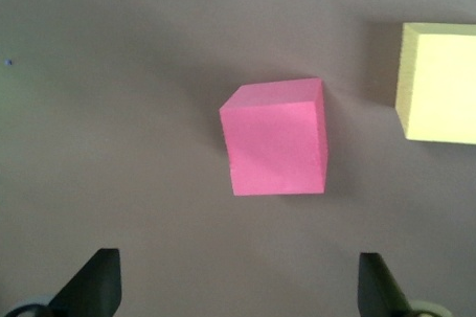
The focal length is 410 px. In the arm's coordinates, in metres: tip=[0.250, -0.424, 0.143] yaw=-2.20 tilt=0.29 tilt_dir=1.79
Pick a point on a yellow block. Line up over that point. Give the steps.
Yellow block: pixel (470, 77)
Going straight down, the gripper lands at: (278, 174)
Offset right in the image: about 0.104 m
Offset up in the image: about 0.063 m
Image right, in the arm's axes = (cos(yaw), sin(yaw)) = (cos(-2.20), sin(-2.20)) = (-0.589, -0.808)
Image up, in the arm's axes = (-sin(yaw), cos(yaw)) = (0.808, -0.589)
Move = offset right * image right + offset up * image up = 0.104 * (-0.589, -0.808) + 0.063 * (0.808, -0.589) = (-0.010, -0.121) m
New position = tip + move = (0.250, -0.424) + (-0.010, -0.121) = (0.240, -0.545) m
Length of the move = sqrt((-0.010)^2 + (-0.121)^2) = 0.121 m
Lined up before moving (within 0.02 m)? 0.121 >= 0.02, so no
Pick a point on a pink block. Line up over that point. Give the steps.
Pink block: pixel (273, 120)
Going straight down, the gripper lands at: (278, 174)
Offset right in the image: about -0.002 m
Offset up in the image: about 0.035 m
Image right, in the arm's axes = (cos(yaw), sin(yaw)) = (cos(-2.20), sin(-2.20)) = (-0.589, -0.808)
Image up, in the arm's axes = (-sin(yaw), cos(yaw)) = (0.808, -0.589)
Move = offset right * image right + offset up * image up = -0.002 * (-0.589, -0.808) + 0.035 * (0.808, -0.589) = (0.029, -0.019) m
New position = tip + move = (0.250, -0.424) + (0.029, -0.019) = (0.279, -0.443) m
Length of the move = sqrt(0.029^2 + (-0.019)^2) = 0.035 m
Lined up before moving (within 0.02 m)? 0.035 >= 0.02, so no
